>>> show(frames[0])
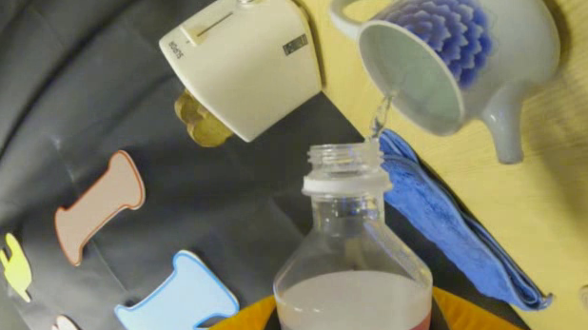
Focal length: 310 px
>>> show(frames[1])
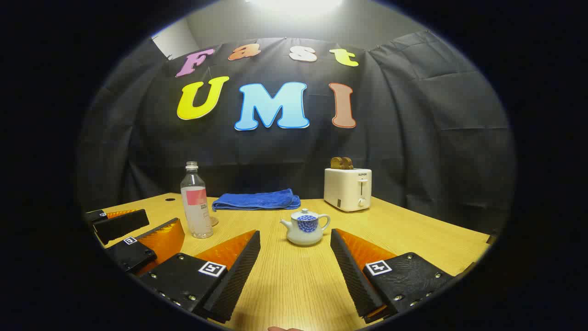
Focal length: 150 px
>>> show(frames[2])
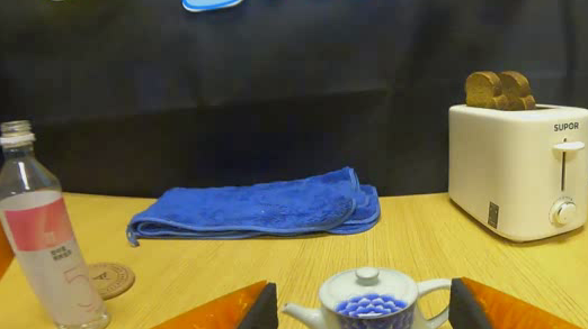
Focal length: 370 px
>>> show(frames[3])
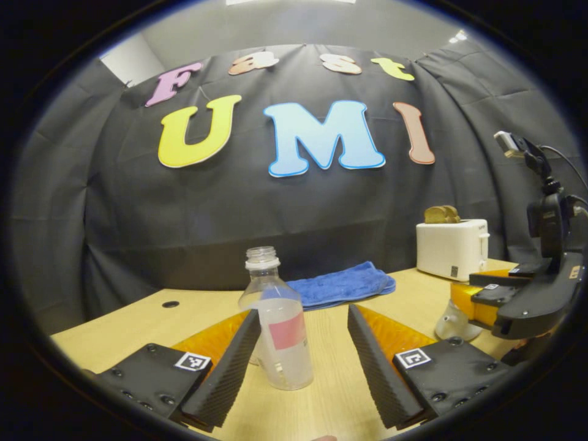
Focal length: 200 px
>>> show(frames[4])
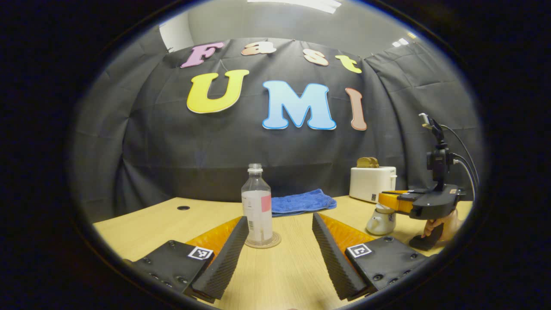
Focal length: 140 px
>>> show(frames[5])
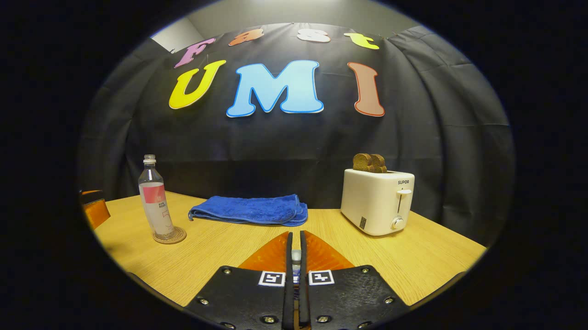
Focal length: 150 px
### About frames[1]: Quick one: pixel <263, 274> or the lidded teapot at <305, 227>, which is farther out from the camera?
lidded teapot at <305, 227>

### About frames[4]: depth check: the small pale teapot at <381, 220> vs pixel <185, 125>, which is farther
pixel <185, 125>

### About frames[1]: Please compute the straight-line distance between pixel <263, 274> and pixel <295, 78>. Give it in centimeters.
89.9

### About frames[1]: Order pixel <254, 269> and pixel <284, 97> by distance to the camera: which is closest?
pixel <254, 269>

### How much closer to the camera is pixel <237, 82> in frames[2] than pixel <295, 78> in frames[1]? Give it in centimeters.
9.9

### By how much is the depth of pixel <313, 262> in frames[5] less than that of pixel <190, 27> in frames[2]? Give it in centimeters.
45.8

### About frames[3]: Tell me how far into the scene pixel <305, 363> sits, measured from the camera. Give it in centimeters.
17.2

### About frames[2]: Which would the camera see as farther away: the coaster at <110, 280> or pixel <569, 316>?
coaster at <110, 280>

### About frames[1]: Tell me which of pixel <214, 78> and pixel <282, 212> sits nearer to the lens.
pixel <282, 212>

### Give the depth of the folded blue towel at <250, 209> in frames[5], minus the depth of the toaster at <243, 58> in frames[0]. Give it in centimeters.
10.0

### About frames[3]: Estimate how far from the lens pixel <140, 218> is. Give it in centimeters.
57.6

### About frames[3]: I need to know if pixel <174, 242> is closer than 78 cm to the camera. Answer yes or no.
yes

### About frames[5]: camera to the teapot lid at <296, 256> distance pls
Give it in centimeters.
9.1

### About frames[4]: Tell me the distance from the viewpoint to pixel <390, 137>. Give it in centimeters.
72.4

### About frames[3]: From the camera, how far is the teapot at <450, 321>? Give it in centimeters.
17.0

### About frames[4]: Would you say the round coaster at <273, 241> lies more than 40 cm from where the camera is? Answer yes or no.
no

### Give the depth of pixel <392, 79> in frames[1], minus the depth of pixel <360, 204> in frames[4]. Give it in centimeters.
10.4

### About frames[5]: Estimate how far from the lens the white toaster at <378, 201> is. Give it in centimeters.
26.1

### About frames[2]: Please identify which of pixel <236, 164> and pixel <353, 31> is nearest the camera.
pixel <353, 31>

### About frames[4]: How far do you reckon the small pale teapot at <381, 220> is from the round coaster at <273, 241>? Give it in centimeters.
26.7

